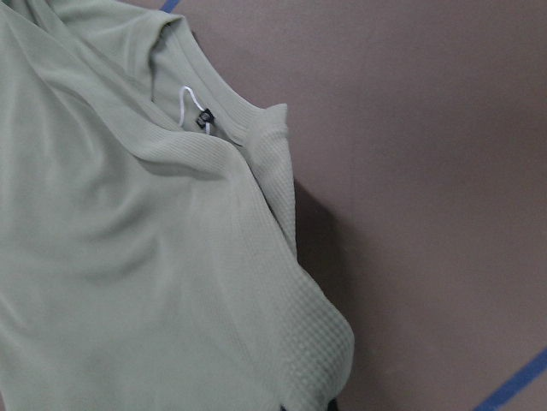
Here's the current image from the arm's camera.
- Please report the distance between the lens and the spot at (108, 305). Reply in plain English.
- Looking through the camera, the spot at (108, 305) is about 31.7 cm away.
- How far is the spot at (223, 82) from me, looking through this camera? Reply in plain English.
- The camera sees the spot at (223, 82) at a depth of 32.8 cm.
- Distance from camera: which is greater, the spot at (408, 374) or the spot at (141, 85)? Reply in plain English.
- Checking the spot at (408, 374) against the spot at (141, 85), the farther from the camera turns out to be the spot at (141, 85).
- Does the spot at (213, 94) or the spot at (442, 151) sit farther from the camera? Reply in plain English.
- As for the spot at (213, 94) and the spot at (442, 151), the farther away is the spot at (213, 94).
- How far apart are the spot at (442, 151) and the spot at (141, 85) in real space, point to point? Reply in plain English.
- The estimated distance from the spot at (141, 85) to the spot at (442, 151) is 25.2 cm.
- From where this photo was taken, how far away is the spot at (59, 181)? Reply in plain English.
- The range from the camera to the spot at (59, 181) is 34.2 cm.
